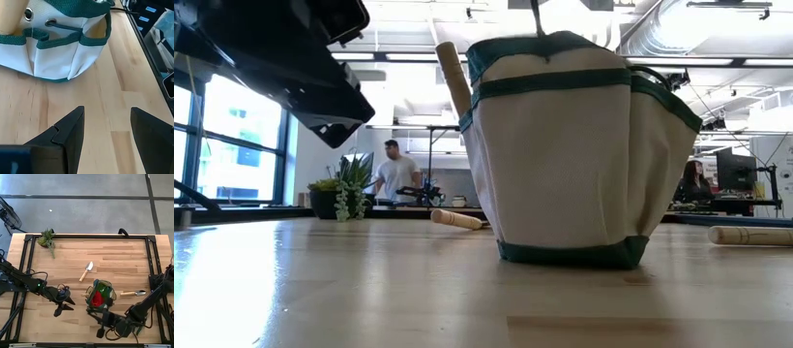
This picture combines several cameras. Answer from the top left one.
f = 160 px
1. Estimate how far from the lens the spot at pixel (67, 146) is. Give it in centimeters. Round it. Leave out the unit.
6
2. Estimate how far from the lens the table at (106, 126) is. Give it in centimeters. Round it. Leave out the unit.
22
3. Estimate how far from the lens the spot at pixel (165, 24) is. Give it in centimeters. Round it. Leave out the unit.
223
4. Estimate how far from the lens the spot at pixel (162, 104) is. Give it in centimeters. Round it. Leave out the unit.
28
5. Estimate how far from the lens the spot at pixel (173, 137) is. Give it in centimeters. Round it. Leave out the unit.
6
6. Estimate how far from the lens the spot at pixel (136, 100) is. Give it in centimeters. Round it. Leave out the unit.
27
